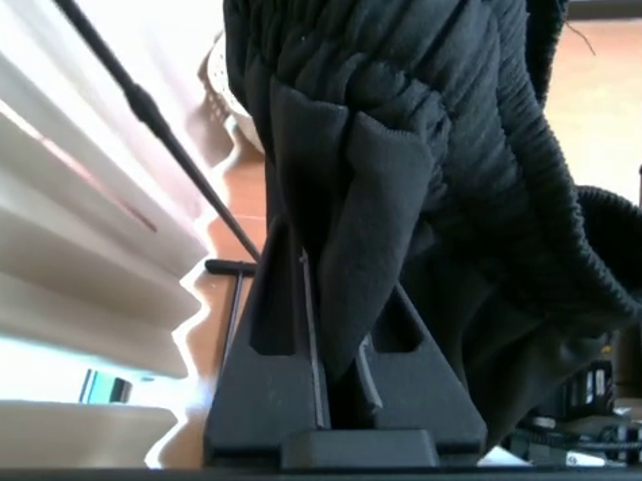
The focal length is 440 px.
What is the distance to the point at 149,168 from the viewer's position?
1118 mm

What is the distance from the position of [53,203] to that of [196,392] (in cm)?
70.6

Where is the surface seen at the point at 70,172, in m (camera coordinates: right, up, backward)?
(-0.467, 0.128, -0.786)

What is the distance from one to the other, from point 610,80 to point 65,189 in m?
1.525

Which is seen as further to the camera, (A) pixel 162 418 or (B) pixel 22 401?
(A) pixel 162 418

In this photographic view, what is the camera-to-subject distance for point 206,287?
137.0 cm

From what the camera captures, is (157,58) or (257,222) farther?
(257,222)

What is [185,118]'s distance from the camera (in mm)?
1242

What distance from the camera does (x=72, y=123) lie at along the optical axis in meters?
0.721

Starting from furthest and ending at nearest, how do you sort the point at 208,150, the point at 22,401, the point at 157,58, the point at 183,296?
the point at 208,150
the point at 183,296
the point at 157,58
the point at 22,401

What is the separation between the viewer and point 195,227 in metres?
1.408

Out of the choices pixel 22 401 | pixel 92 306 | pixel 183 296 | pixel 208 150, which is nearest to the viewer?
pixel 22 401

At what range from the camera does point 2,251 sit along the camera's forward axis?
25.43 inches

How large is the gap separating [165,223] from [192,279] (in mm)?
320

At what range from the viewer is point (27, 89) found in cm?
62.6

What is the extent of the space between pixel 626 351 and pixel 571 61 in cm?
131.8

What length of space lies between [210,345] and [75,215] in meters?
0.599

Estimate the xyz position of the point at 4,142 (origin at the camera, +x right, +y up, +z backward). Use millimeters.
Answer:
(-500, 155, -654)

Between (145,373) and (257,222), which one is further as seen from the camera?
(257,222)

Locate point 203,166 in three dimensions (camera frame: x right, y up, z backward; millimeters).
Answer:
(-361, 225, -1325)

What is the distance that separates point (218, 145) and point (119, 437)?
35.62 inches

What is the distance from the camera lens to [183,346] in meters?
1.307

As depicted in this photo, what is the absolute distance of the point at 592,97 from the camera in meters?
1.382
